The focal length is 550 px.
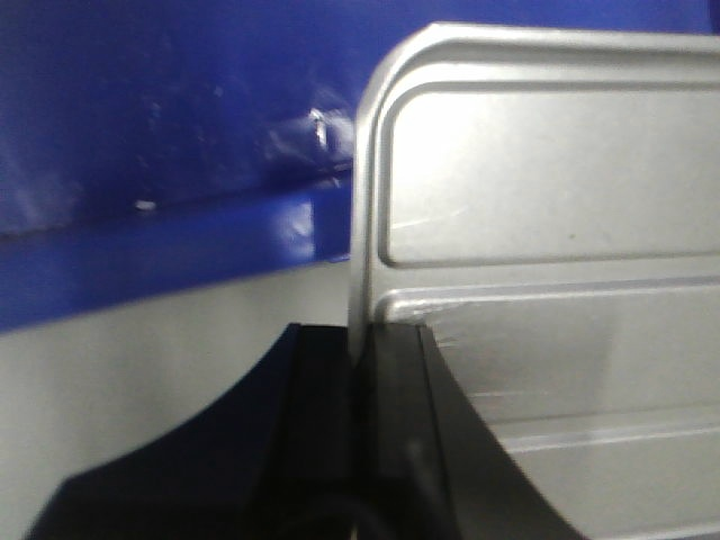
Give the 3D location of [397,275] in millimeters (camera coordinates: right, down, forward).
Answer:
(11, 6, 119)

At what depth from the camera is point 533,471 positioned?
14.6 cm

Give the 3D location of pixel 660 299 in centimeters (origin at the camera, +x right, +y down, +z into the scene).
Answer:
(7.9, 1.4, 14.2)

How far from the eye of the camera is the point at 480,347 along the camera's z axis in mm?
142

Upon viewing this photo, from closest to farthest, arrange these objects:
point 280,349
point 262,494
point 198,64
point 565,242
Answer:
point 262,494
point 280,349
point 565,242
point 198,64

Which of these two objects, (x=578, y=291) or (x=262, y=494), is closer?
(x=262, y=494)

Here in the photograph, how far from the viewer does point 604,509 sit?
0.156m

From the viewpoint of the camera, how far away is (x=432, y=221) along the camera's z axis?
0.120 metres

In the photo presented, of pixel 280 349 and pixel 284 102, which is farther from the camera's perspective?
pixel 284 102

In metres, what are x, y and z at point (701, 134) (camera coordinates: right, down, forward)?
(0.081, -0.026, 0.129)

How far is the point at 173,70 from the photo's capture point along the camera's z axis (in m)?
0.239

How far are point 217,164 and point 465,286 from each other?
5.45 inches

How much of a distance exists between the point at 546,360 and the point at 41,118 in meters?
0.211

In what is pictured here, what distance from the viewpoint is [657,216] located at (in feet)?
0.452

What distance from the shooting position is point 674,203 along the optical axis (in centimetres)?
13.6

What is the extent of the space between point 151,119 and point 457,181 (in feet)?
0.537

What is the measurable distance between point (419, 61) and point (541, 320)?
7.3cm

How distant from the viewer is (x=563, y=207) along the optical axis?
137 mm

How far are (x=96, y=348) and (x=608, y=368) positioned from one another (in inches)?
6.81

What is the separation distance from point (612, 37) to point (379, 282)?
0.067 meters

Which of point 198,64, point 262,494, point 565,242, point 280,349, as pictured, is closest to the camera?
point 262,494

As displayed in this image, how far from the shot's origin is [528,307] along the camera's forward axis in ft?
0.460
